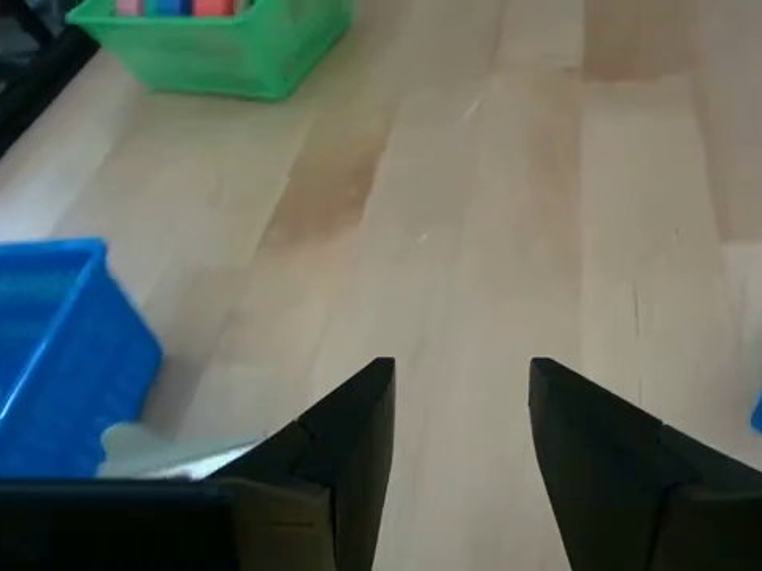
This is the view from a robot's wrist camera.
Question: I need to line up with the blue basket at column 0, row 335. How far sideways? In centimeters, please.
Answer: 19 left

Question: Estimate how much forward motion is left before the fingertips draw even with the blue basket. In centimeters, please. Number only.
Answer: 10

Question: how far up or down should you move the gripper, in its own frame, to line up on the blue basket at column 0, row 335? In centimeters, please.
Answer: 4 down

